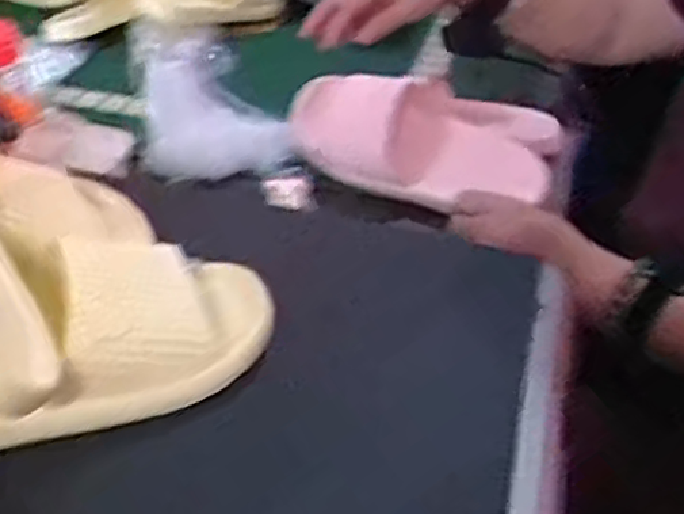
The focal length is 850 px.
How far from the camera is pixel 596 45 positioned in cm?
108.5

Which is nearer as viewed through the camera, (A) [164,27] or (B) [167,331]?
(B) [167,331]

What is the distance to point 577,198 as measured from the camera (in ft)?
3.165

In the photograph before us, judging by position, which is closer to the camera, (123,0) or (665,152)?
(665,152)

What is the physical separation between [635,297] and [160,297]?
0.397 m

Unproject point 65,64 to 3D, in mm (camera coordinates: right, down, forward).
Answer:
(-360, -250, 1090)

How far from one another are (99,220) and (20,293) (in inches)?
5.04

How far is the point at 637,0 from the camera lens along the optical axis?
100.3 centimetres

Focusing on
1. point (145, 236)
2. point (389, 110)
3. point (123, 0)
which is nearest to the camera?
point (145, 236)

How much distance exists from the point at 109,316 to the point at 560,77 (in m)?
0.810

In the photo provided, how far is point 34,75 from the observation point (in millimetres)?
1078

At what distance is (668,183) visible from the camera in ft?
3.487

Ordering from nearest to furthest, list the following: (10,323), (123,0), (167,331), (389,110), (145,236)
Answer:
(10,323) → (167,331) → (145,236) → (389,110) → (123,0)

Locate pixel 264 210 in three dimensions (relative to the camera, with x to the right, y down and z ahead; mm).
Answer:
(-78, -46, 846)

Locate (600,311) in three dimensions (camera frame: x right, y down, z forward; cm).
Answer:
(20.7, 4.5, 70.8)

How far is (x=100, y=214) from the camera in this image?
55.2 cm

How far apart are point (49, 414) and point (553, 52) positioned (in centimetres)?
87.0

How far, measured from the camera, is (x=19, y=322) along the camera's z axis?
1.345 feet

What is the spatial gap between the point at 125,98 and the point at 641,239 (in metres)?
0.616

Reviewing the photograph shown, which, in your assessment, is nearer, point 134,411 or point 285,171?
point 134,411

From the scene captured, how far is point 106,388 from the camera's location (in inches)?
16.99

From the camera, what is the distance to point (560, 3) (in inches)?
40.98

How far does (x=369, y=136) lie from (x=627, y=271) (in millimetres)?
297
